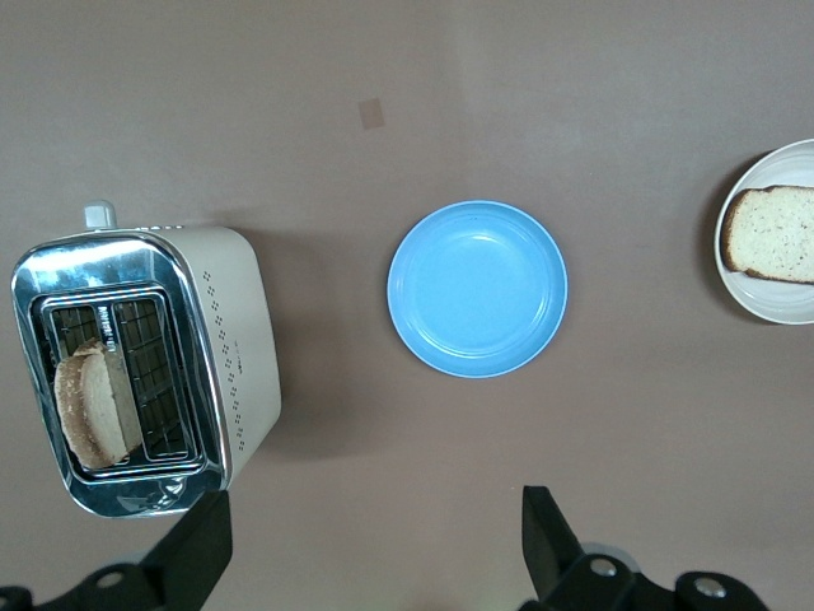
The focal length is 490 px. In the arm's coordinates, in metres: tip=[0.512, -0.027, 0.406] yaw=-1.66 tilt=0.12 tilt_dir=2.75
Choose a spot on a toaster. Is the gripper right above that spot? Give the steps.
Toaster: at (221, 344)
Going straight down, the gripper lands at: (415, 293)
Offset right in the image ≈ -0.166 m
Offset up in the image ≈ -0.019 m
Image right, in the arm's axes = (cos(yaw), sin(yaw)) = (cos(-1.66), sin(-1.66)) = (-0.089, -0.996)
Image up, in the arm's axes = (-sin(yaw), cos(yaw)) = (0.996, -0.089)
Move = offset right × image right + offset up × image up = -0.166 × (-0.089, -0.996) + (-0.019) × (0.996, -0.089) = (-0.004, 0.167) m
Goal = tip + move = (0.512, -0.027) + (-0.004, 0.167) = (0.508, 0.140) m
Length of the move = √((-0.004)² + 0.167²) = 0.167 m
Lined up (within 0.02 m)? 0.167 ≥ 0.02, so no
